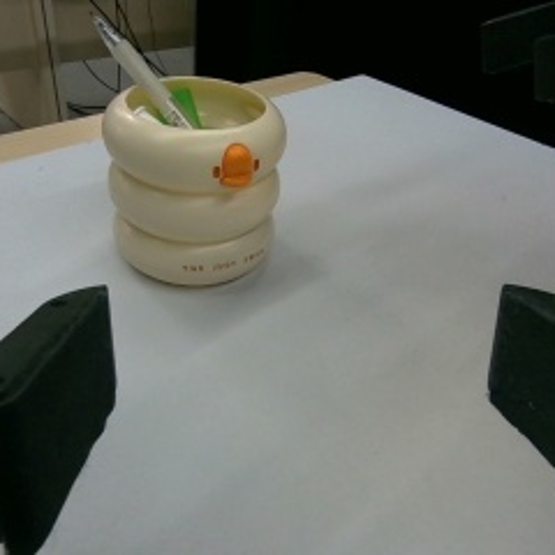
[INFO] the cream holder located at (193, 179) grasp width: 9.4 centimeters
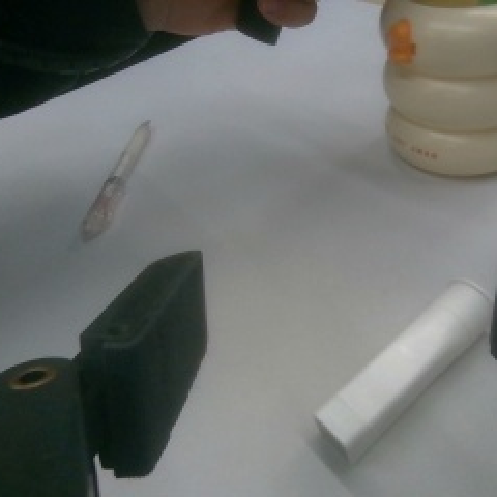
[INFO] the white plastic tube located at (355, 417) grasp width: 2.1 centimeters
